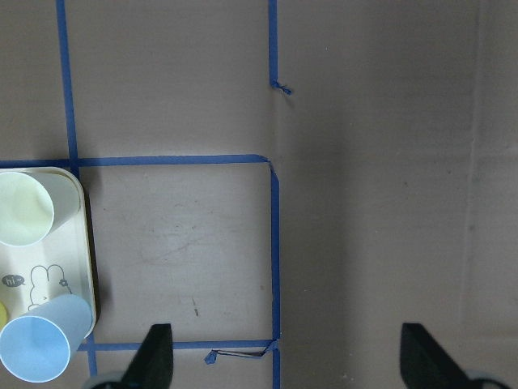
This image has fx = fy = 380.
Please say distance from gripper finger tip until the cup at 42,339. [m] That's about 0.418 metres.
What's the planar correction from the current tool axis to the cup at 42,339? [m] Move the gripper 0.278 metres to the left and 0.148 metres down.
